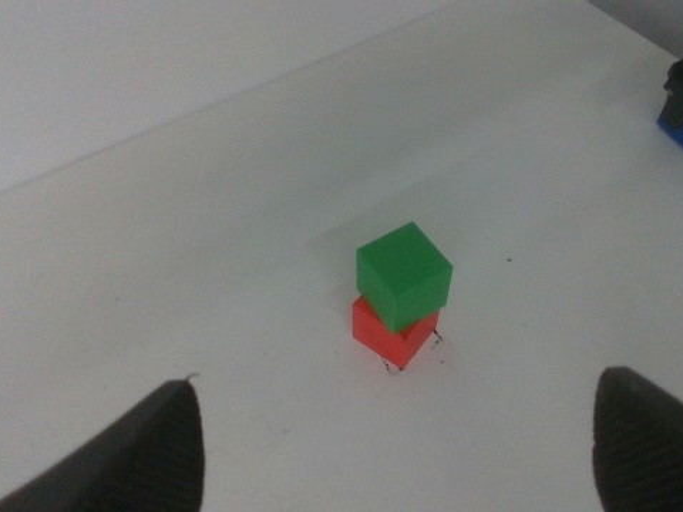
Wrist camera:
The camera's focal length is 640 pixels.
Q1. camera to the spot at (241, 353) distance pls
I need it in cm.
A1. The camera is 53.3 cm from the spot at (241, 353).

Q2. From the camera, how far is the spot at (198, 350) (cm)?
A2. 53.6 cm, roughly.

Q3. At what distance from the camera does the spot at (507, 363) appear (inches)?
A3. The spot at (507, 363) sits about 20.4 in away.

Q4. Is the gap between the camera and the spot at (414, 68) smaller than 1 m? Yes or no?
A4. yes

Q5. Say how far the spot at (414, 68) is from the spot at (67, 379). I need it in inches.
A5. Around 19.8 in.

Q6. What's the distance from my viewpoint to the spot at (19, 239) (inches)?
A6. Around 24.2 in.

